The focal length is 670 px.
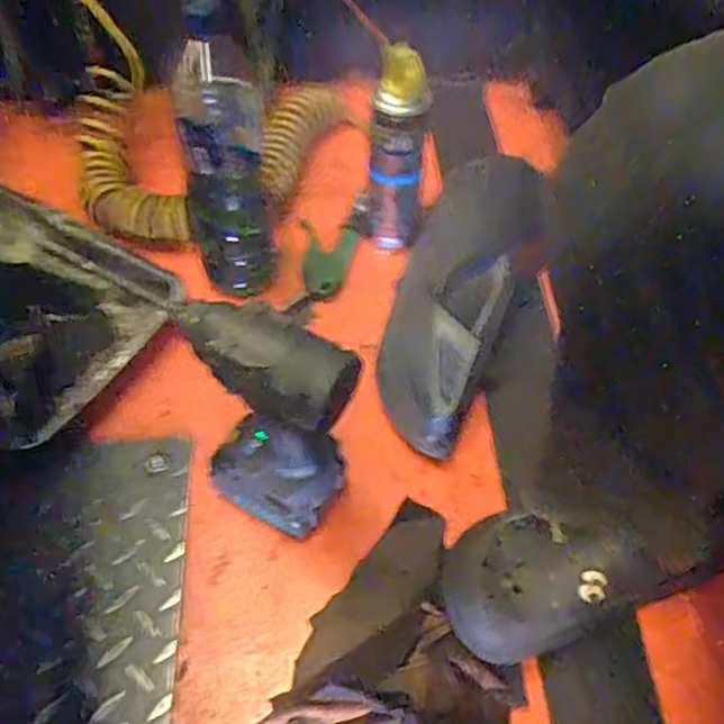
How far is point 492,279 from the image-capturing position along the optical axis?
0.696 m

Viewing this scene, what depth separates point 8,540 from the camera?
0.581 meters

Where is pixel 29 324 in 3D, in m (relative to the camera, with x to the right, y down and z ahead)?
(-0.336, -0.038, 0.681)

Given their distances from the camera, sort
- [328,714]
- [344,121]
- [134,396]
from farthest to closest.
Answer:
[344,121], [134,396], [328,714]

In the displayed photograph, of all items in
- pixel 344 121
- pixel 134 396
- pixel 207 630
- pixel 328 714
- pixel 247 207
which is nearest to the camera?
pixel 328 714

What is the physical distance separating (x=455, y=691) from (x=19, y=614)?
1.179ft

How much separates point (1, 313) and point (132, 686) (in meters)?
0.381

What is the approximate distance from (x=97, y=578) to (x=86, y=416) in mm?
160

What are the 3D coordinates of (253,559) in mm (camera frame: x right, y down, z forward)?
(-98, 178, 608)

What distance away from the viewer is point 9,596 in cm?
55.9

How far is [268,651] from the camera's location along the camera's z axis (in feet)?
1.863

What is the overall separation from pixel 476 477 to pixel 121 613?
1.098 ft

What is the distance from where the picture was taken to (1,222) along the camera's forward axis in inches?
30.56

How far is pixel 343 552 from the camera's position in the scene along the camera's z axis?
2.005ft

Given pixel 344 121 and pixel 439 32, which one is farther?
pixel 344 121

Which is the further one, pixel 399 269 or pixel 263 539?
pixel 399 269

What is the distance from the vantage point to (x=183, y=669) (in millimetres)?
557

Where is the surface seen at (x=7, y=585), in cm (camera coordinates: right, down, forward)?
(-29.7, 18.7, 56.3)

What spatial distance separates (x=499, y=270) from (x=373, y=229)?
0.617ft

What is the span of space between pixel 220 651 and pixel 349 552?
136 millimetres

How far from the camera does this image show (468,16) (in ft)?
2.391

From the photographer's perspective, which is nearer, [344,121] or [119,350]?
[119,350]

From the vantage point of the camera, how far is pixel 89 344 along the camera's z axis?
71.4cm
